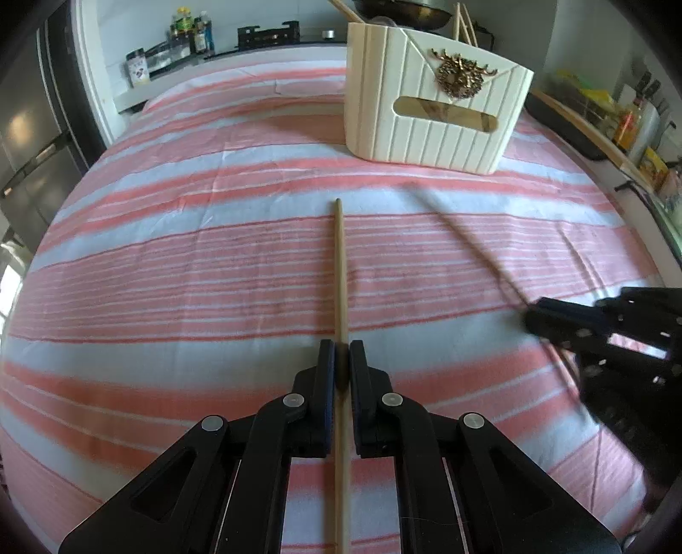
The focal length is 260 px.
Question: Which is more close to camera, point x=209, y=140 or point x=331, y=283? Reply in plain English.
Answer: Closer: point x=331, y=283

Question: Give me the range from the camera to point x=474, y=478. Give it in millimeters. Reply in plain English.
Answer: The camera is 44 mm from point x=474, y=478.

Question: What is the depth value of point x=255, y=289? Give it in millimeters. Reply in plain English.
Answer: Estimated at 143 mm.

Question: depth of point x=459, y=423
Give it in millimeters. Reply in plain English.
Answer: Its depth is about 64 mm.

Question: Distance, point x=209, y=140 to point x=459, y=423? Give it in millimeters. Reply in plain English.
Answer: roughly 324 mm

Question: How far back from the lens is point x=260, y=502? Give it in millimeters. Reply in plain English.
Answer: It's about 39 mm away.

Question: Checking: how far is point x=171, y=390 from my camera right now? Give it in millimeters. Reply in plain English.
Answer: Its depth is about 108 mm.

